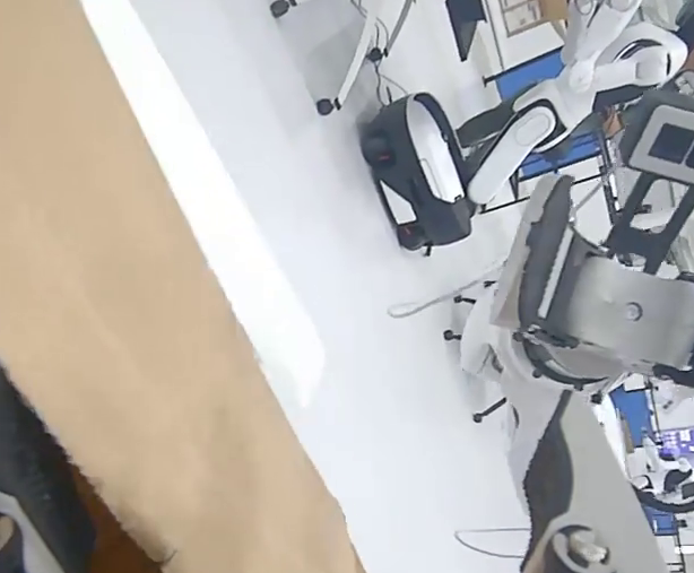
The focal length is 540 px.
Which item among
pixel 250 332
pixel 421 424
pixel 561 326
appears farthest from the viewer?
pixel 421 424

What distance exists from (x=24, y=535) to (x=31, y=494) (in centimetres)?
1.2

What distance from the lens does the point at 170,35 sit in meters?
1.724

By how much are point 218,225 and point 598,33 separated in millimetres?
2188

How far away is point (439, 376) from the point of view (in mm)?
2868

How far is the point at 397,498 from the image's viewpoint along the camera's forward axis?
2128mm

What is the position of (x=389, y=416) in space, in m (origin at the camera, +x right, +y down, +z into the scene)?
(0.186, 0.557, 2.299)

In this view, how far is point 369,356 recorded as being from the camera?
2297 mm

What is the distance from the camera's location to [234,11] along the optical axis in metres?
2.091

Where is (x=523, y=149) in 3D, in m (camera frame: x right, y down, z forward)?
(0.802, -0.614, 2.679)

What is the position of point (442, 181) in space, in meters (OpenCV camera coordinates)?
(0.438, -0.477, 2.673)

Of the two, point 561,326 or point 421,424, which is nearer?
point 561,326

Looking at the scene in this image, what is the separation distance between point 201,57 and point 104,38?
5.075 feet

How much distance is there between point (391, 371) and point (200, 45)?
1.474m

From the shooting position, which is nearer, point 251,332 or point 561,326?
point 561,326

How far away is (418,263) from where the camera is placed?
302.1 centimetres

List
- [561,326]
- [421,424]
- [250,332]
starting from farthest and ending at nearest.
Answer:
[421,424]
[250,332]
[561,326]

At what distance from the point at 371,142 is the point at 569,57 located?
0.879 meters

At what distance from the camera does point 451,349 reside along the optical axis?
3115 mm

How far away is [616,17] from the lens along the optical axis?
2177 mm

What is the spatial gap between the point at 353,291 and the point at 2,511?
2.260 meters

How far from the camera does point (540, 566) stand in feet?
0.269
